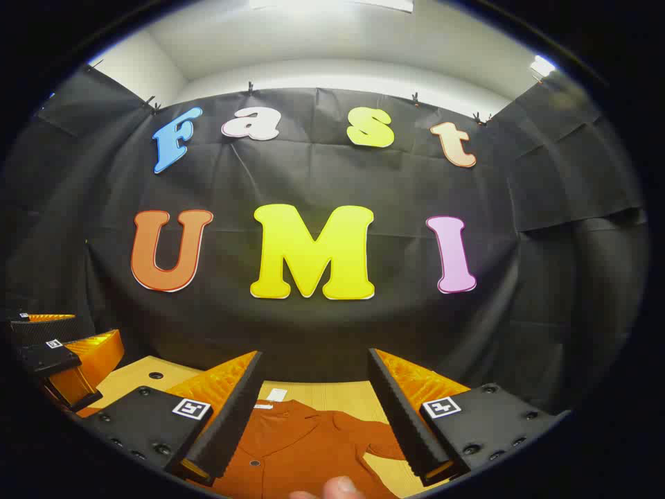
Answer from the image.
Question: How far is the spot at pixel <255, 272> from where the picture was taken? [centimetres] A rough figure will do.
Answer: 61 centimetres

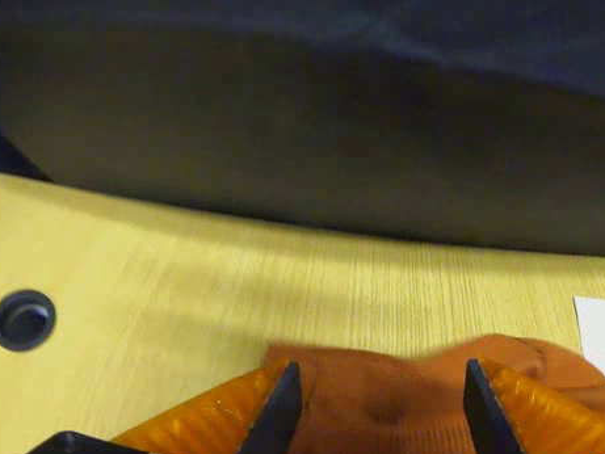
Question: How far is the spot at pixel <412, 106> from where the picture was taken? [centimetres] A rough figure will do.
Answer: 20 centimetres

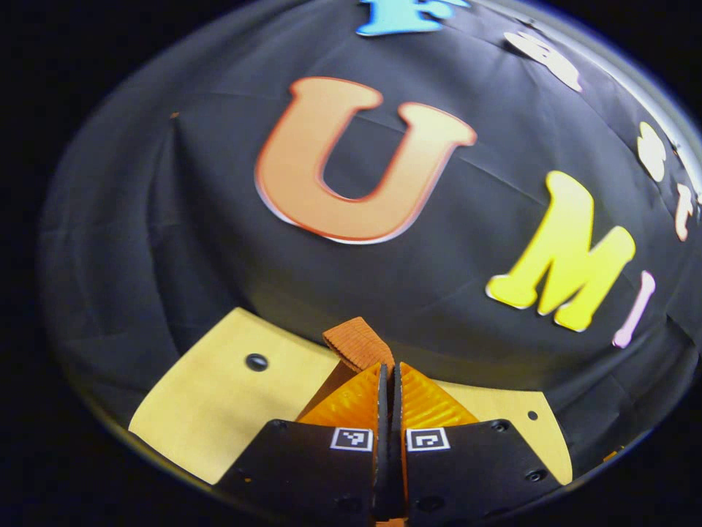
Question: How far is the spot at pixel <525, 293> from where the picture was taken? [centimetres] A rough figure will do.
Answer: 33 centimetres

